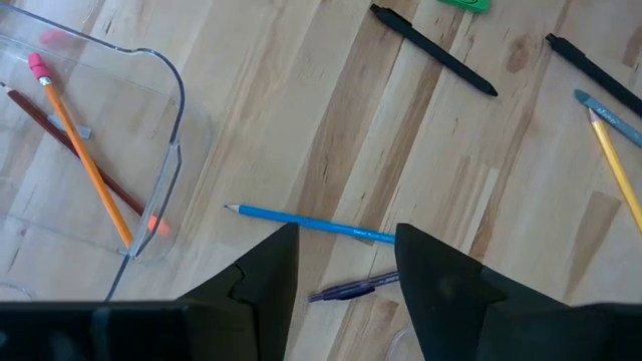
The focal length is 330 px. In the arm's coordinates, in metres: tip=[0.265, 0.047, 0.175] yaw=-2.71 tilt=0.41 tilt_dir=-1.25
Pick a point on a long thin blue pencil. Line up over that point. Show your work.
Long thin blue pencil: at (309, 221)
Where the gripper would land: (325, 215)
Error right in the image ≈ -0.016 m
Error up in the image ≈ -0.005 m
Image right, in the arm's axes = (cos(yaw), sin(yaw)) = (cos(-2.71), sin(-2.71)) = (-0.908, -0.418)
Image up, in the arm's axes = (-sin(yaw), cos(yaw)) = (0.418, -0.908)
Move = error right * image right + error up * image up = -0.016 * (-0.908, -0.418) + (-0.005) * (0.418, -0.908) = (0.012, 0.011) m
Goal = tip + move = (0.265, 0.047) + (0.012, 0.011) = (0.277, 0.058) m
Distance to move = sqrt(0.012^2 + 0.011^2) = 0.016 m
Already lined up (within 0.02 m)? 0.016 < 0.02, so yes
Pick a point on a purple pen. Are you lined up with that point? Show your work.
Purple pen: at (353, 287)
Where the gripper would land: (325, 215)
Error right in the image ≈ 0.025 m
Error up in the image ≈ -0.067 m
Image right, in the arm's axes = (cos(yaw), sin(yaw)) = (cos(-2.71), sin(-2.71)) = (-0.908, -0.418)
Image up, in the arm's axes = (-sin(yaw), cos(yaw)) = (0.418, -0.908)
Move = error right * image right + error up * image up = 0.025 * (-0.908, -0.418) + (-0.067) * (0.418, -0.908) = (-0.051, 0.050) m
Goal = tip + move = (0.265, 0.047) + (-0.051, 0.050) = (0.214, 0.097) m
Distance to move = sqrt((-0.051)^2 + 0.050^2) = 0.071 m
Lined up (within 0.02 m)? 0.071 >= 0.02, so no
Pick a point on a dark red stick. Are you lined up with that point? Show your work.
Dark red stick: at (49, 126)
Where the gripper would land: (325, 215)
Error right in the image ≈ -0.248 m
Error up in the image ≈ 0.080 m
Image right, in the arm's axes = (cos(yaw), sin(yaw)) = (cos(-2.71), sin(-2.71)) = (-0.908, -0.418)
Image up, in the arm's axes = (-sin(yaw), cos(yaw)) = (0.418, -0.908)
Move = error right * image right + error up * image up = -0.248 * (-0.908, -0.418) + 0.080 * (0.418, -0.908) = (0.259, 0.031) m
Goal = tip + move = (0.265, 0.047) + (0.259, 0.031) = (0.524, 0.078) m
Distance to move = sqrt(0.259^2 + 0.031^2) = 0.261 m
Lined up (within 0.02 m)? 0.261 >= 0.02, so no
